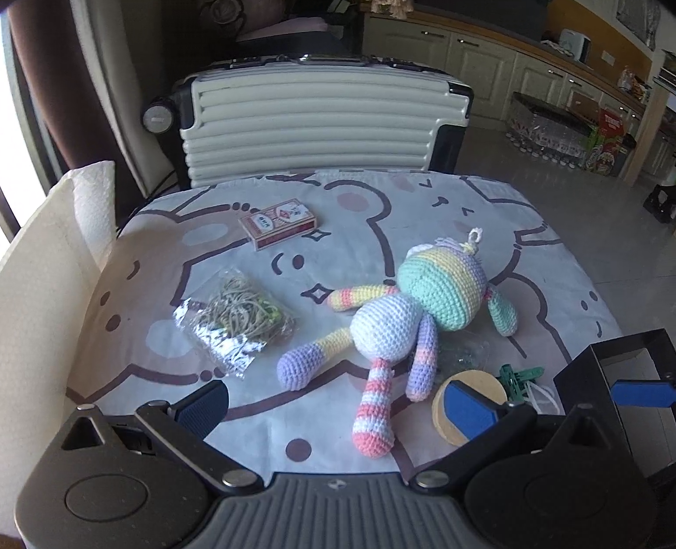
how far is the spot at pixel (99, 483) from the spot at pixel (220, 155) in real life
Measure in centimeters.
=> ~50.6 cm
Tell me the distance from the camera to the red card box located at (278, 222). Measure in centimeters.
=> ~41.4 cm
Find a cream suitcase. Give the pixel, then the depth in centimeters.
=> (311, 119), 46.4 cm
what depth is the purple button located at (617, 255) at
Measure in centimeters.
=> no purple button visible
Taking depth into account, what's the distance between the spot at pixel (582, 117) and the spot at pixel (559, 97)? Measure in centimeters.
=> ~16.3 cm
